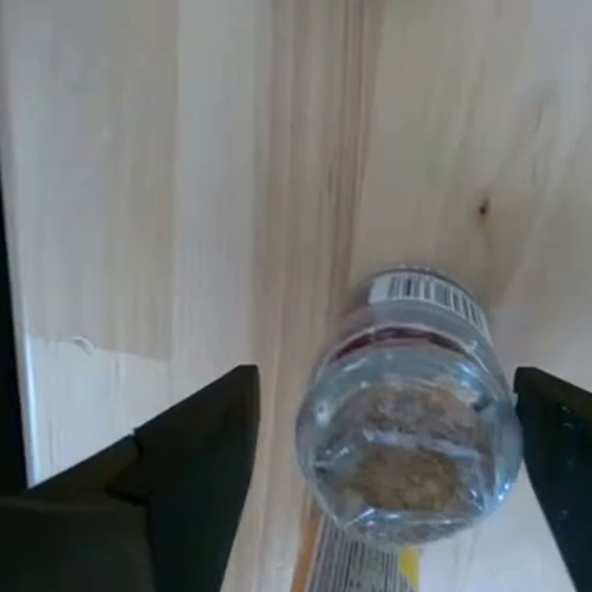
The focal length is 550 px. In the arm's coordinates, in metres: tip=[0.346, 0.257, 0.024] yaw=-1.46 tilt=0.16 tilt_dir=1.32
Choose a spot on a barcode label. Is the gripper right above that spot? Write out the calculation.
Barcode label: pixel (398, 285)
Going straight down, the gripper lands at: (393, 391)
Error right in the picture: about -0.001 m
Error up in the picture: about 0.015 m
Picture right, in the arm's axes = (cos(yaw), sin(yaw)) = (cos(-1.46), sin(-1.46)) = (0.111, -0.994)
Picture up, in the arm's axes = (-sin(yaw), cos(yaw)) = (0.994, 0.111)
Move = error right * picture right + error up * picture up = -0.001 * (0.111, -0.994) + 0.015 * (0.994, 0.111) = (0.015, 0.003) m
Goal = tip + move = (0.346, 0.257) + (0.015, 0.003) = (0.361, 0.260) m
Distance to move = sqrt(0.015^2 + 0.003^2) = 0.015 m
Lined up (within 0.02 m)? 0.015 < 0.02, so yes
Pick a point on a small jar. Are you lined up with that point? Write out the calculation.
Small jar: pixel (408, 435)
Going straight down, the gripper lands at: (393, 391)
Error right in the picture: about 0.003 m
Error up in the picture: about 0.002 m
Picture right, in the arm's axes = (cos(yaw), sin(yaw)) = (cos(-1.46), sin(-1.46)) = (0.111, -0.994)
Picture up, in the arm's axes = (-sin(yaw), cos(yaw)) = (0.994, 0.111)
Move = error right * picture right + error up * picture up = 0.003 * (0.111, -0.994) + 0.002 * (0.994, 0.111) = (0.002, -0.003) m
Goal = tip + move = (0.346, 0.257) + (0.002, -0.003) = (0.348, 0.254) m
Distance to move = sqrt(0.002^2 + (-0.003)^2) = 0.004 m
Lined up (within 0.02 m)? 0.004 < 0.02, so yes
